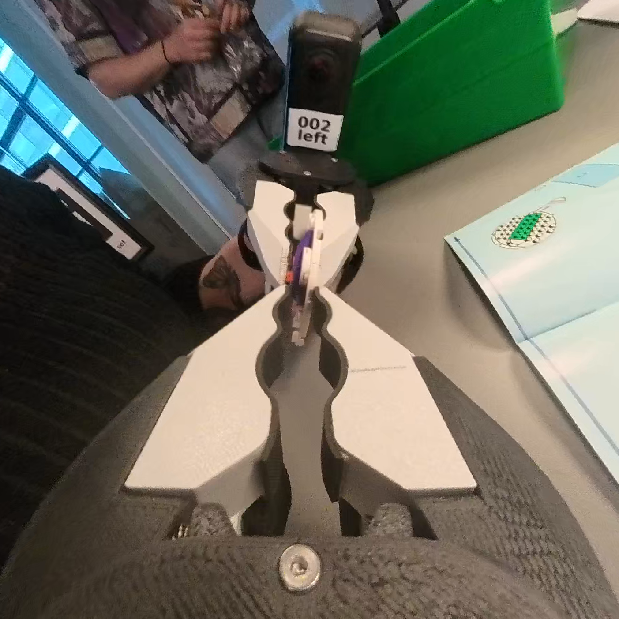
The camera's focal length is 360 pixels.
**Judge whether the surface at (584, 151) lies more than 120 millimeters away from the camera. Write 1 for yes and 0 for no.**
1

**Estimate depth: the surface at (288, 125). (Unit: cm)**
roughly 26.5 centimeters

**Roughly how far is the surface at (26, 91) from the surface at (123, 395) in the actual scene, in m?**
roughly 4.069 meters

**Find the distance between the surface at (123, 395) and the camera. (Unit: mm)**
roughly 217 millimeters

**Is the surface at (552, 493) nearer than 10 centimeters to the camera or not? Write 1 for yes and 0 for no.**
1

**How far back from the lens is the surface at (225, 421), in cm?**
roughly 7.6 centimeters

